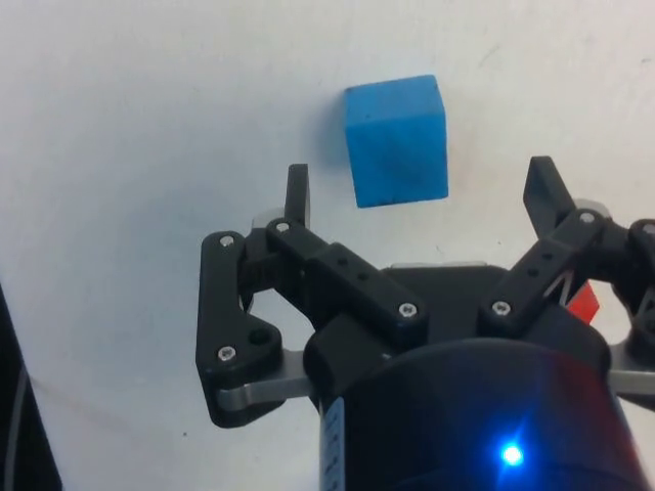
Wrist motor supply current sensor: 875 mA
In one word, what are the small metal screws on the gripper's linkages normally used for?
Fastening
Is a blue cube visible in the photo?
Yes, a blue cube is visible.
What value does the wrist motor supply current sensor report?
875 mA
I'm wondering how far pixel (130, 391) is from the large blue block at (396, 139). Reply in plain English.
The Euclidean distance from the large blue block at (396, 139) to pixel (130, 391) measures 32.9cm.
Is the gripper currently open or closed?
The gripper is open.
